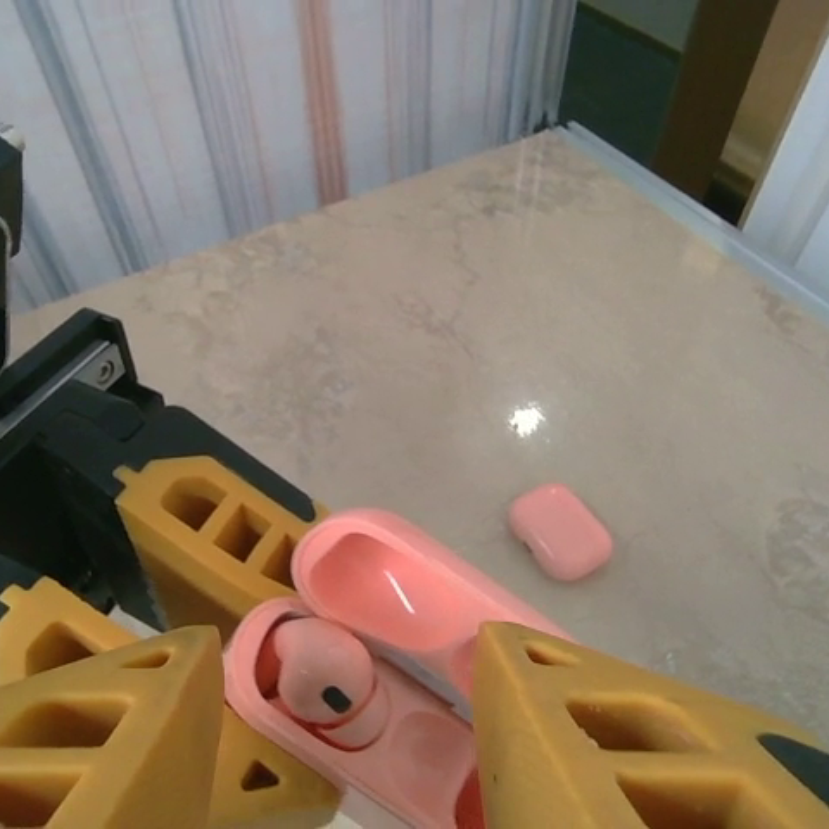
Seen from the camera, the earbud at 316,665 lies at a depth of 10.9 centimeters.
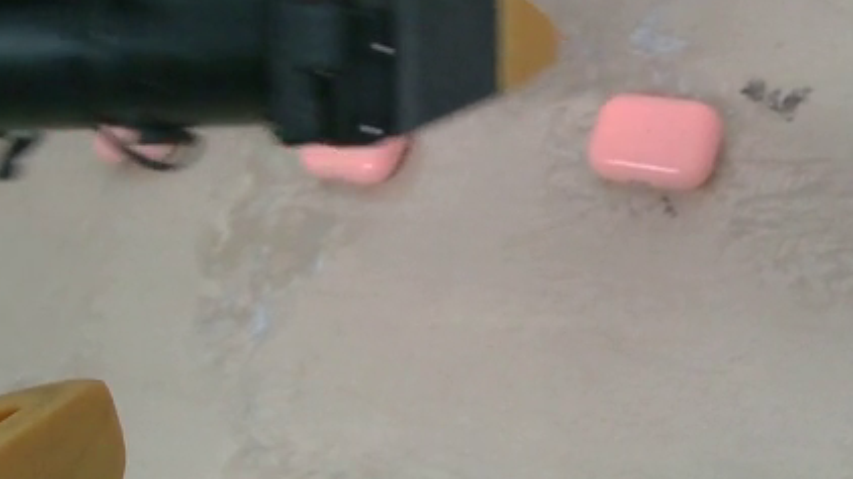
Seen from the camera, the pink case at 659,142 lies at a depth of 36.3 centimeters.
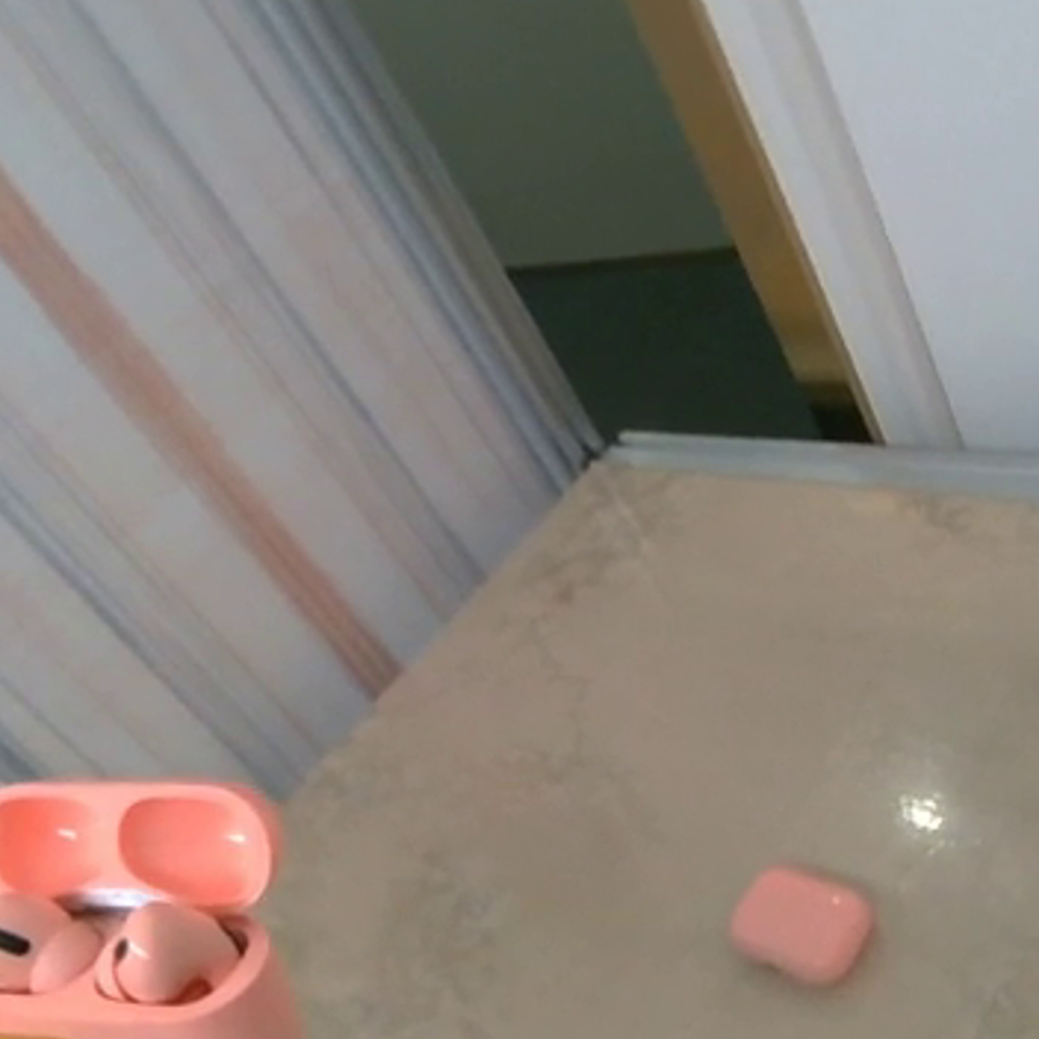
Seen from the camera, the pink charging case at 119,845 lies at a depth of 19.3 centimeters.
